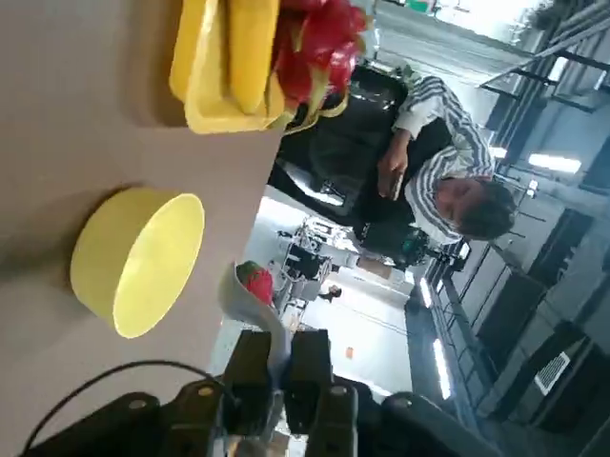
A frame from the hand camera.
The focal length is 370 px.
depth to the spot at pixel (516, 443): 4.16m
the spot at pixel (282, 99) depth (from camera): 0.39m
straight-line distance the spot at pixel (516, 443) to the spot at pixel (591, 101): 4.68m
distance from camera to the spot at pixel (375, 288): 6.83m
